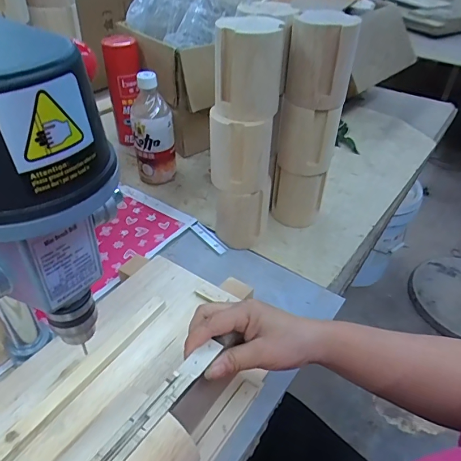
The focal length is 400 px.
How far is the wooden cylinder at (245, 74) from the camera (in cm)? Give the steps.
Endpoints: (249, 15), (249, 121)
True size ≈ 12.5 cm
Size in pixels = 121 − 15 = 106 px
Distance from the camera = focal length × true size ÷ size in pixels = 400 × 12.5 ÷ 106 = 47.2 cm
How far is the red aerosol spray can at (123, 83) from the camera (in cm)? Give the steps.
Endpoints: (116, 34), (132, 146)
True size ≈ 21.7 cm
Size in pixels = √((132 − 116)² + (146 − 34)²) = 113 px
Distance from the camera = focal length × true size ÷ size in pixels = 400 × 21.7 ÷ 113 = 76.8 cm
